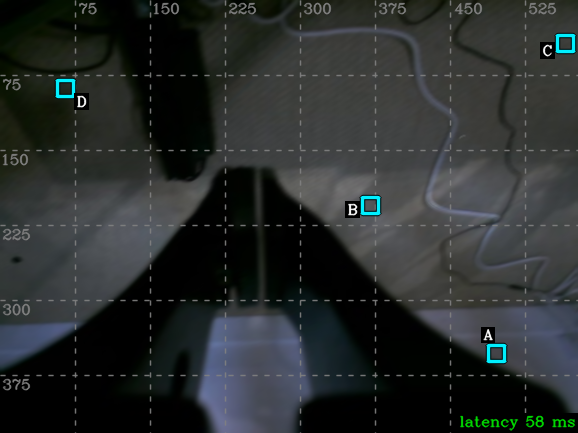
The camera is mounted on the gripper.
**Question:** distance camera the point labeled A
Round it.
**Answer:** Looks like 120 cm.

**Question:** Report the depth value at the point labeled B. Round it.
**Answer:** Roughly 86 cm.

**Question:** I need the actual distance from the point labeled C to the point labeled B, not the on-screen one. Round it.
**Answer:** roughly 46 cm

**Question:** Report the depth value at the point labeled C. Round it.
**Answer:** It's about 63 cm away.

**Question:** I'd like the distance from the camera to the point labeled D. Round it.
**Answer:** Close to 57 cm.

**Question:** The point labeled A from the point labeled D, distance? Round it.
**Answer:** I'd say 146 cm.

